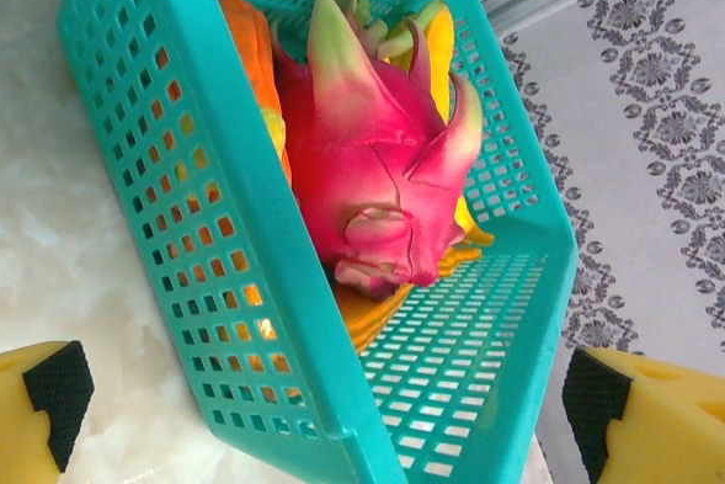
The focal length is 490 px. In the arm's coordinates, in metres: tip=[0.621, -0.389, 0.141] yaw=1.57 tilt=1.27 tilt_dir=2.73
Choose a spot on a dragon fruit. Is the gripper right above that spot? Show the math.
Dragon fruit: at (378, 163)
Spot straight below the gripper: (46, 428)
Gap right in the picture ≈ 0.070 m
Gap up in the picture ≈ 0.108 m
Picture right, in the arm's axes = (cos(yaw), sin(yaw)) = (cos(1.57), sin(1.57)) = (0.001, 1.000)
Picture up, in the arm's axes = (-sin(yaw), cos(yaw)) = (-1.000, 0.001)
Move = gap right * picture right + gap up * picture up = 0.070 * (0.001, 1.000) + 0.108 * (-1.000, 0.001) = (-0.108, 0.070) m
Target = tip + move = (0.621, -0.389) + (-0.108, 0.070) = (0.513, -0.319) m
Length of the move = sqrt((-0.108)^2 + 0.070^2) = 0.129 m
Lined up (within 0.02 m)? 0.129 >= 0.02, so no
